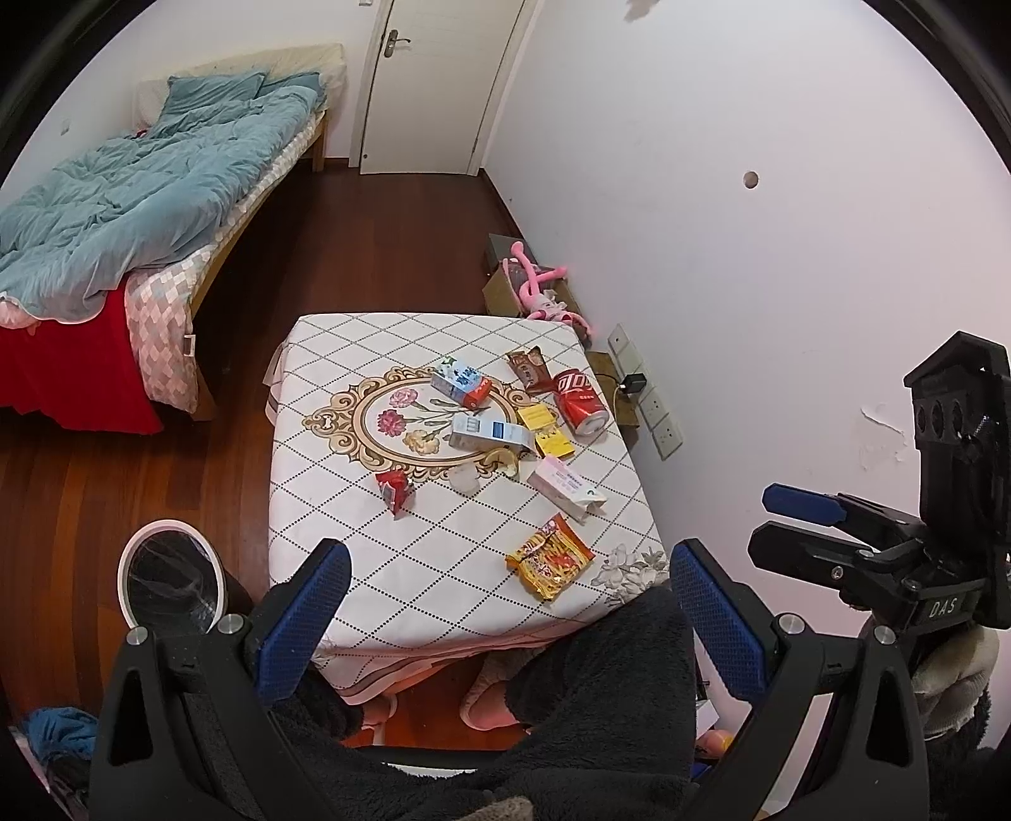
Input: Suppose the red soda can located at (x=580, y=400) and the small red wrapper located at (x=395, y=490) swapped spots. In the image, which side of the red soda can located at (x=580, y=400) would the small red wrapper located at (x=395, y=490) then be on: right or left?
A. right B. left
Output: A. right
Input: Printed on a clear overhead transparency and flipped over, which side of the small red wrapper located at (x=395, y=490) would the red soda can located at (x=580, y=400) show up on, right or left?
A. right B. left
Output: B. left
